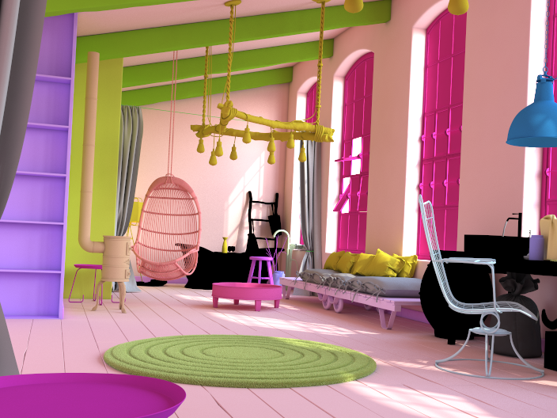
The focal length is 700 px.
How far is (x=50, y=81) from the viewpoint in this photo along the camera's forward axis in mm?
7070

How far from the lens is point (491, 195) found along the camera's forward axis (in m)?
6.91

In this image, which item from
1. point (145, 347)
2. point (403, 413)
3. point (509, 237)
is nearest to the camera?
point (403, 413)

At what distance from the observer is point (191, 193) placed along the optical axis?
29.6 ft

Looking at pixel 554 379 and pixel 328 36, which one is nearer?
pixel 554 379

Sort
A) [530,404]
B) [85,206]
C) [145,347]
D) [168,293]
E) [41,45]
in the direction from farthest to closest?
[168,293], [85,206], [41,45], [145,347], [530,404]

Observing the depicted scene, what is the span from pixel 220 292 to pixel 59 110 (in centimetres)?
284

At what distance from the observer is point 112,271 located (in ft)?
25.0

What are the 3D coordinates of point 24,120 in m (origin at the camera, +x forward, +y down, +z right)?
(2.49, -0.31, -0.89)

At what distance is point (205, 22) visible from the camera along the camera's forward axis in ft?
28.2

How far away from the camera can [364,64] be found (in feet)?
34.9

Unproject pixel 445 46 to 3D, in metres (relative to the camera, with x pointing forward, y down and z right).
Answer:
(8.39, -1.94, 1.99)

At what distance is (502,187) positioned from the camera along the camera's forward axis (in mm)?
6760

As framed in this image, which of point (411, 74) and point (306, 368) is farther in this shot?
point (411, 74)

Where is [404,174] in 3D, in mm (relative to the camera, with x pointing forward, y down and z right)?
(8693, -426, 1568)

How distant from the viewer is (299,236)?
12851 millimetres

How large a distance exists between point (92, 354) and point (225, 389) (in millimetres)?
1389

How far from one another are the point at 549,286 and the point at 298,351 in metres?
2.39

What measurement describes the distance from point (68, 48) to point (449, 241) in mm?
4610

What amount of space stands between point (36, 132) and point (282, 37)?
14.9ft

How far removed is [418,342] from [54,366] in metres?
3.26

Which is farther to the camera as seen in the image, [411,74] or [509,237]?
[411,74]

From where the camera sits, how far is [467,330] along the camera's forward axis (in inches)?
258
